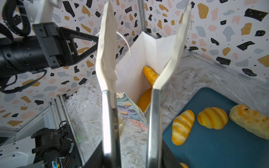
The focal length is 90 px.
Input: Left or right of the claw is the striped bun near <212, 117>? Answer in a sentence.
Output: Relative to my fingers, the striped bun near <212, 117> is on my right.
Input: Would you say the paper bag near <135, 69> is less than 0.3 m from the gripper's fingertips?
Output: yes
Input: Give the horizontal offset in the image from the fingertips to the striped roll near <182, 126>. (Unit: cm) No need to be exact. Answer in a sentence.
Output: In the left-right direction, the striped roll near <182, 126> is displaced from the claw by 18 cm to the right.
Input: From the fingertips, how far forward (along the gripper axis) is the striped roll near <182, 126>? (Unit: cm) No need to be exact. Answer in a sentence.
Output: Projected onto the approach axis, the distance from the fingertips to the striped roll near <182, 126> comes to 18 cm.
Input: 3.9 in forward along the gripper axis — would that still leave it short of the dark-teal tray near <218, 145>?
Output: yes
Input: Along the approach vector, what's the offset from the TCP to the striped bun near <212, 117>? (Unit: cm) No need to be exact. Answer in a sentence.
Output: Along the tool axis, the striped bun near <212, 117> sits beyond the tool tip by 18 cm.
